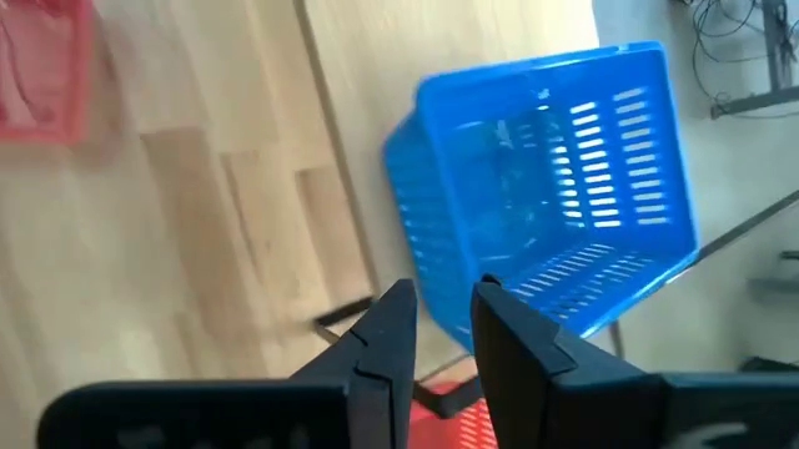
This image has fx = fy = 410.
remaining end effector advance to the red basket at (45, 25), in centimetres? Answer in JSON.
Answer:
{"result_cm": 16.5}
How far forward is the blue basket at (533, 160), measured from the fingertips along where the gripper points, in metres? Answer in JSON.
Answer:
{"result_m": 0.138}
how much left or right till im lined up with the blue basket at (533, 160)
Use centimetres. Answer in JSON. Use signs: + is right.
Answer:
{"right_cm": 6.3}
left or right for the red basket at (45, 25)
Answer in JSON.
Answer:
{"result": "left"}
